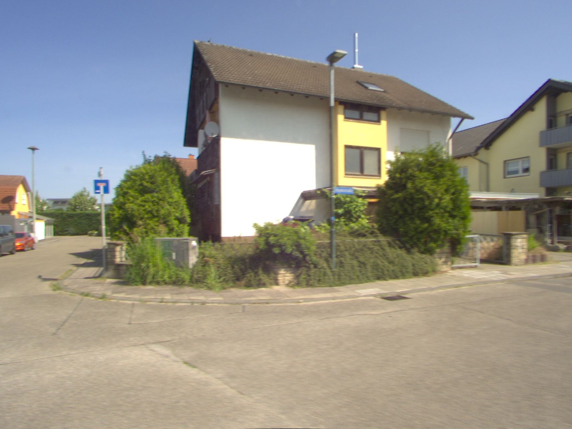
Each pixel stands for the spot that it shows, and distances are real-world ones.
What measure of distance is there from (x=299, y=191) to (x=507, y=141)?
21.6m

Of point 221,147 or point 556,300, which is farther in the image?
point 221,147

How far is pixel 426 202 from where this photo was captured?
9142 millimetres

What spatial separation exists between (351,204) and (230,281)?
6910 millimetres

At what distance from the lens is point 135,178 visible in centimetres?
1396

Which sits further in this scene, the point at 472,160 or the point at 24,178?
the point at 24,178

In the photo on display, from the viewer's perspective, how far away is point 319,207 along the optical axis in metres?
16.3

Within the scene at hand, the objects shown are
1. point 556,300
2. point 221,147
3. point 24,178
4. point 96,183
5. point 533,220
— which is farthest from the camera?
point 24,178

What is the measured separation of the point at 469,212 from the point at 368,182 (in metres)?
7.02

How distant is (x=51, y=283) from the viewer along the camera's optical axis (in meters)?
9.82

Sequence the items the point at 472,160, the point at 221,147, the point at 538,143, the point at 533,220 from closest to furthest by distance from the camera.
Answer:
the point at 221,147
the point at 533,220
the point at 538,143
the point at 472,160

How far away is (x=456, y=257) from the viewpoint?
34.0ft

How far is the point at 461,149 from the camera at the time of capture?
3173 centimetres

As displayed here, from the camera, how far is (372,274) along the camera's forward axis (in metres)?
8.62

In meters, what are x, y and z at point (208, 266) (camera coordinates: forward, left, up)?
(8.54, 1.89, -1.21)

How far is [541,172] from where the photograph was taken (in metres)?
25.8

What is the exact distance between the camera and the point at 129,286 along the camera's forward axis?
854cm

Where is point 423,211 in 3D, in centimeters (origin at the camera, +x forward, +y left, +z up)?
(927, -363, 6)

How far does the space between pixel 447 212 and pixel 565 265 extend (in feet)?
18.2

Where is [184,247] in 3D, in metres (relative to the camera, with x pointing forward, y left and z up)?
(8.63, 2.51, -0.78)

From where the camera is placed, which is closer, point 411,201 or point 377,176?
point 411,201

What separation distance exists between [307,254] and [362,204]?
6.37 m

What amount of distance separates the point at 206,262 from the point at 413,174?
587 centimetres
